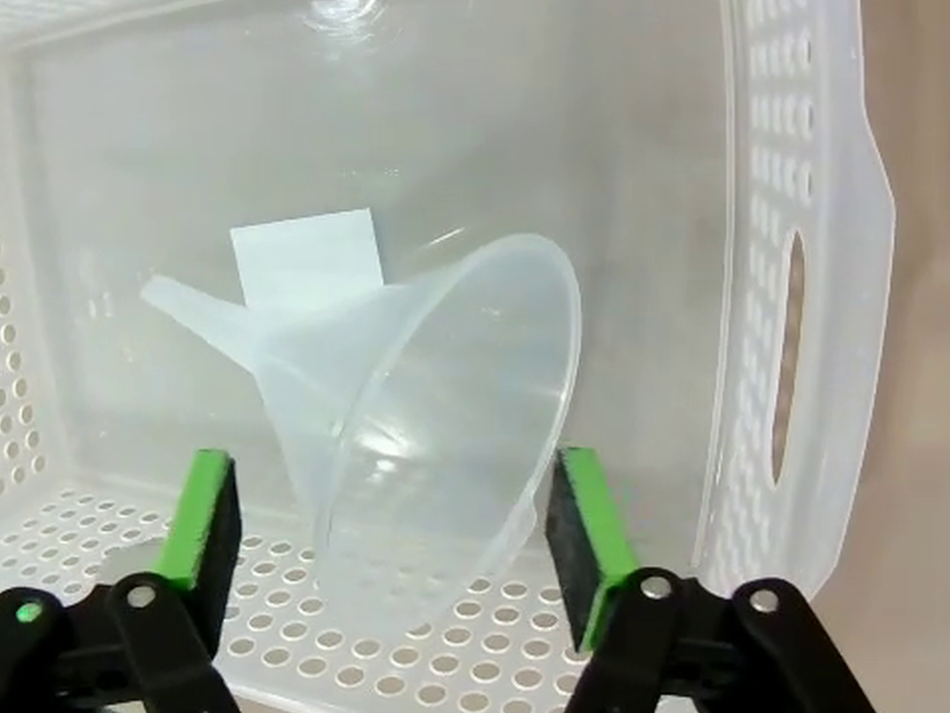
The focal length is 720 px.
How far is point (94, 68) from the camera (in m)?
0.241
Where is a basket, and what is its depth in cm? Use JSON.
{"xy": [475, 20], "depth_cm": 18.9}
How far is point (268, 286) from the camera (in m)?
0.236
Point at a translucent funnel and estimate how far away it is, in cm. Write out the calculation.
Location: (418, 398)
Opposite edges: (361, 298), (399, 623)
Apparent span = sqrt((399 - 361)**2 + (623 - 298)**2) = 327 px
Real span ~ 10.3 cm
Distance from the camera = focal length * real span / apparent span = 720 * 10.3 / 327 = 22.7 cm
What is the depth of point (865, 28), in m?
0.150
